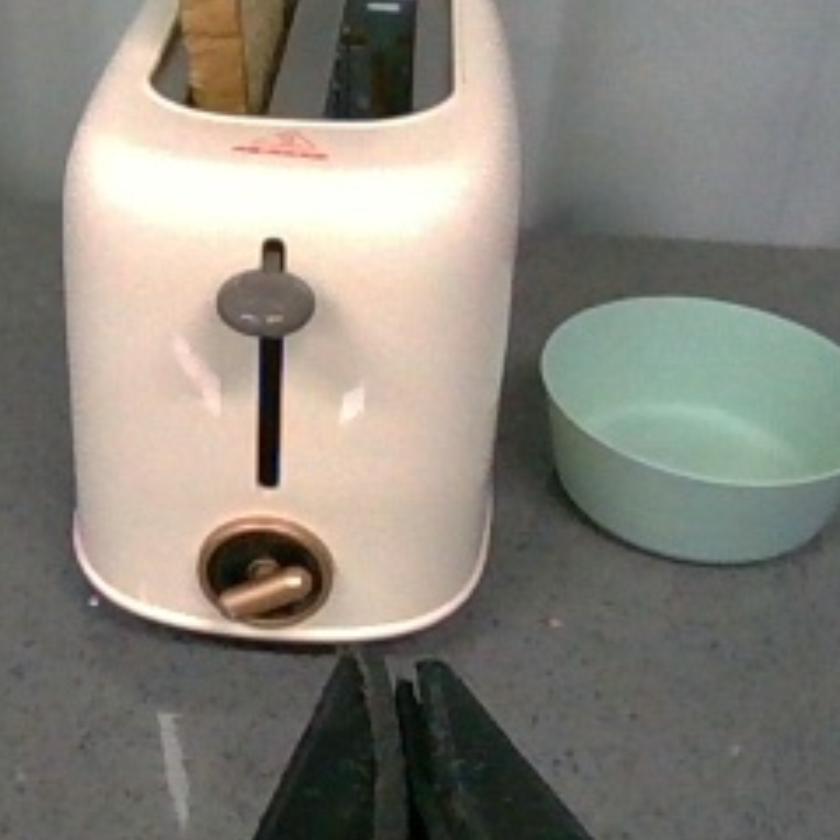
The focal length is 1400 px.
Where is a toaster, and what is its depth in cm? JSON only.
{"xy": [285, 278], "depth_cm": 34.2}
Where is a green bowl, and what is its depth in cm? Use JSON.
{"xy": [715, 425], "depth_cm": 54.8}
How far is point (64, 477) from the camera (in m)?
0.519
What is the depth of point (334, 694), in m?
0.092
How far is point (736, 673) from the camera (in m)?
0.438
